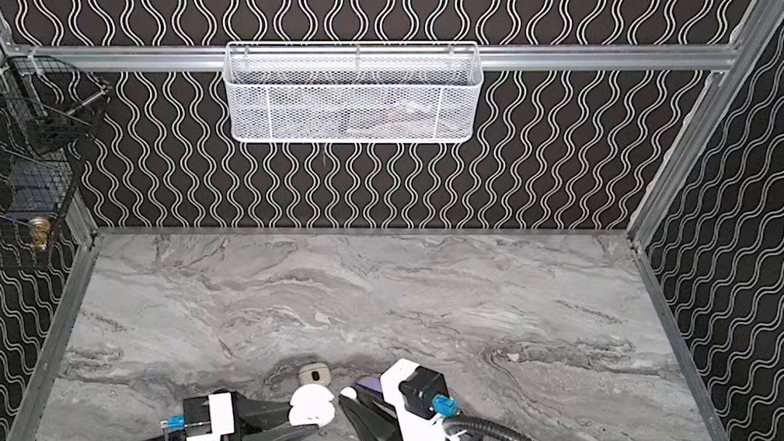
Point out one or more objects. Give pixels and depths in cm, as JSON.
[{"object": "white wire mesh basket", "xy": [277, 93], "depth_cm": 103.9}]
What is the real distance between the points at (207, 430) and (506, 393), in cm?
61.2
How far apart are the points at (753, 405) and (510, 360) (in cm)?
37.3
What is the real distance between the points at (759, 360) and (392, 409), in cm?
74.5
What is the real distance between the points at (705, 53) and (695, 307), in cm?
44.4
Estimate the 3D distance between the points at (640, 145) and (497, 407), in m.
0.573
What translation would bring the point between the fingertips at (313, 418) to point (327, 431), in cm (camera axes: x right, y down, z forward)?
1.5, 1.4, 0.2
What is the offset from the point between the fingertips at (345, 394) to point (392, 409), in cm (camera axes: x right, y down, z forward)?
3.7, -0.5, -9.8
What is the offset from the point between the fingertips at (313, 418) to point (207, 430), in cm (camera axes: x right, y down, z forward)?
-9.8, -0.5, -7.4
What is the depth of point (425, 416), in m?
0.463
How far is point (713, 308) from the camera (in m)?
1.024
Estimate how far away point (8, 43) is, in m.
0.919
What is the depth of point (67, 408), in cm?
97.9
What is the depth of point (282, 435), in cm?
60.8
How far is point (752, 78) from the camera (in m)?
0.935
